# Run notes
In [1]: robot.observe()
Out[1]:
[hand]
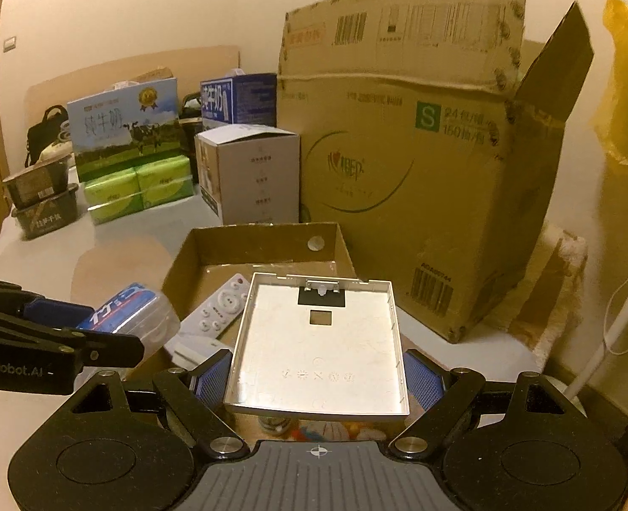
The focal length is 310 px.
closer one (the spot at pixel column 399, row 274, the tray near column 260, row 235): the spot at pixel column 399, row 274
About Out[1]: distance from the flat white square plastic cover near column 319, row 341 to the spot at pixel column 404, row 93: 26.8 centimeters
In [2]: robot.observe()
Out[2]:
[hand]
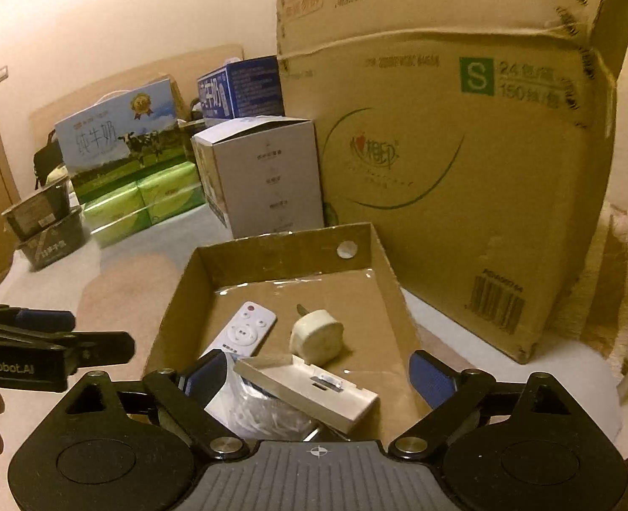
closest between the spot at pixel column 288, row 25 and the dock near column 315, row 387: the dock near column 315, row 387
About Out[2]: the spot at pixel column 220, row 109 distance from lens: 49.5 centimeters
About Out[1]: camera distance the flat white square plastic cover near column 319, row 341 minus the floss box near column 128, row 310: -2.5 centimeters
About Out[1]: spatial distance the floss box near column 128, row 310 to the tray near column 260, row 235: 28.9 centimeters
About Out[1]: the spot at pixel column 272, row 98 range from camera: 53.9 centimeters
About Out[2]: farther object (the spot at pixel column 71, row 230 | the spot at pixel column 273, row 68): the spot at pixel column 71, row 230
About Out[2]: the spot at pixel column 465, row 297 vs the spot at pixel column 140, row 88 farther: the spot at pixel column 140, row 88
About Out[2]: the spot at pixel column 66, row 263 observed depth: 54.3 centimeters
